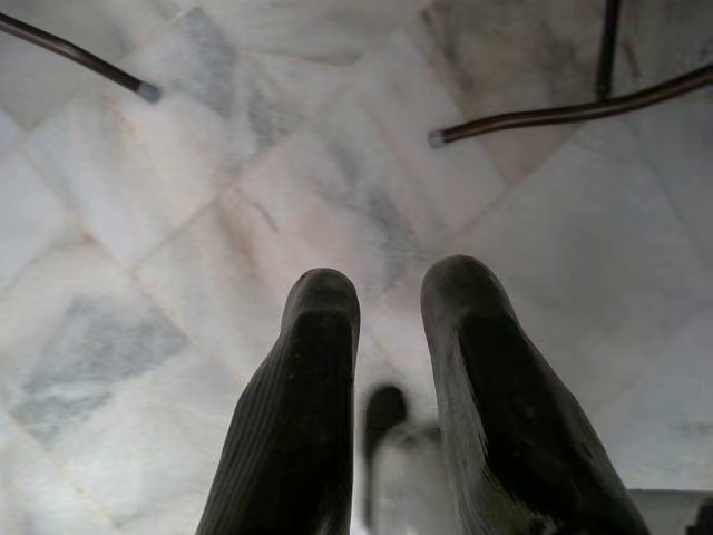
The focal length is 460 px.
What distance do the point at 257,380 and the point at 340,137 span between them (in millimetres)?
656

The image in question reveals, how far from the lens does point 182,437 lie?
660mm

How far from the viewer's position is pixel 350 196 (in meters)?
0.695

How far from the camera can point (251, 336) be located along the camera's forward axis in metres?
0.673

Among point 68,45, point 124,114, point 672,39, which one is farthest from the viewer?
point 672,39

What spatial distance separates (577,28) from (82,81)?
817 millimetres

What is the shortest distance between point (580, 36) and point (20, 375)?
103.6cm

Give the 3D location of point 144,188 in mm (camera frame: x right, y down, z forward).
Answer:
(-322, -115, 693)

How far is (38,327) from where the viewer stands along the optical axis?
0.671 m

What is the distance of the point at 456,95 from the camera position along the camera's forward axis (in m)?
0.722

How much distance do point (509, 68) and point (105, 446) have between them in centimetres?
83.9

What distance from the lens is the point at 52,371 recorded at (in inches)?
26.21

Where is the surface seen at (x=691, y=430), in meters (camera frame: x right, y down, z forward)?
(0.478, 0.238, 0.669)

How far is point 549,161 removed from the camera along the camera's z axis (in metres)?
0.727

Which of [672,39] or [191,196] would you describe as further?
[672,39]

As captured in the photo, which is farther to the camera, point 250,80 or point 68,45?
point 250,80

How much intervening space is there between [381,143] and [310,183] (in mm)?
124

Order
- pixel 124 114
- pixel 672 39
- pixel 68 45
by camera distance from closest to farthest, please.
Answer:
pixel 68 45
pixel 124 114
pixel 672 39

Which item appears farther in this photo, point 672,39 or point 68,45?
point 672,39

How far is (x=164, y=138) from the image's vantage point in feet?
2.307

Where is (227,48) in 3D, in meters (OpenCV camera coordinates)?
(-0.206, -0.340, 0.726)

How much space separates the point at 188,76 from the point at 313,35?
0.205 meters

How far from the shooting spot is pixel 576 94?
2.522ft
